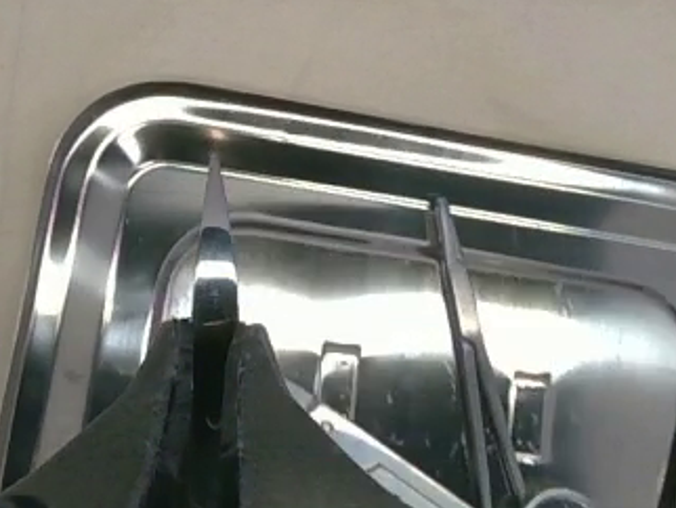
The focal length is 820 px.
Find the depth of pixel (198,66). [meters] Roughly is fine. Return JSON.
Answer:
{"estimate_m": 0.25}
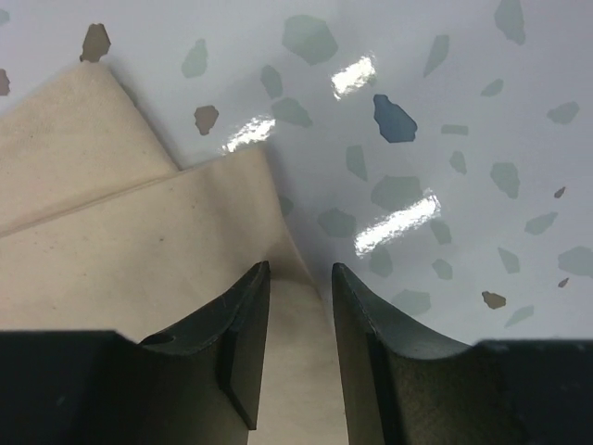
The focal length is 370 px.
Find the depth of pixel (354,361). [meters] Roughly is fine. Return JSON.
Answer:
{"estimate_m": 0.09}
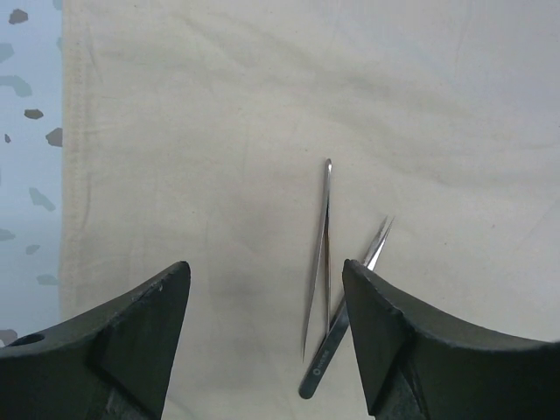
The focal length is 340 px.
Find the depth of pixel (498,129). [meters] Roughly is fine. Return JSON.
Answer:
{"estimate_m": 0.24}
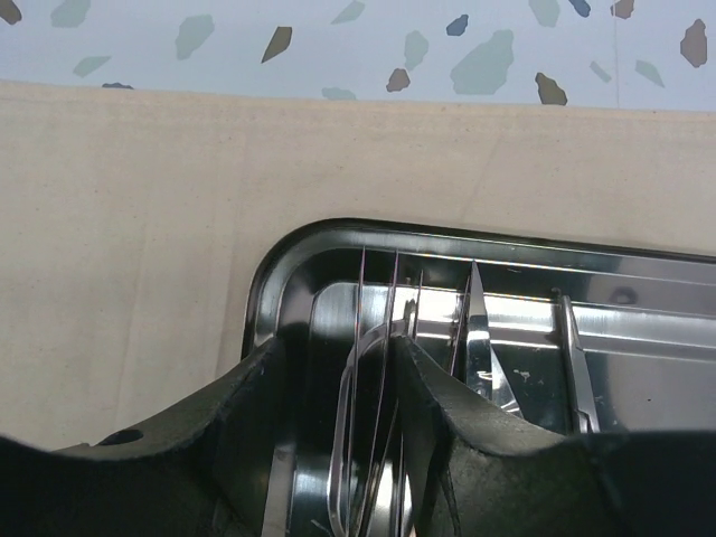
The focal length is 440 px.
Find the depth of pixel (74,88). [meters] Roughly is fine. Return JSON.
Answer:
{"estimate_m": 0.17}
